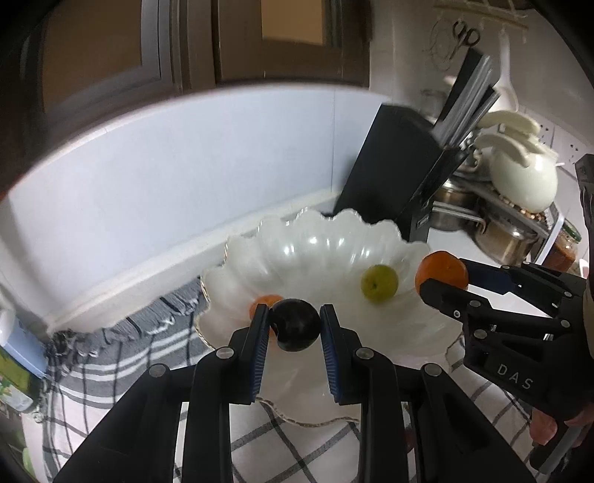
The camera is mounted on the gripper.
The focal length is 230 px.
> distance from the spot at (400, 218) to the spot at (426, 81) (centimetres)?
They're about 40.5 centimetres apart.
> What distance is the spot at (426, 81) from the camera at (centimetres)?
36.4 centimetres from the camera.
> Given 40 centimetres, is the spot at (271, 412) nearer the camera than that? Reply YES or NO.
YES
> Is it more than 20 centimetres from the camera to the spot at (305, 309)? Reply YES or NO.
NO
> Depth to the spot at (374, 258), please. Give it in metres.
Roughly 0.313 metres from the viewpoint.
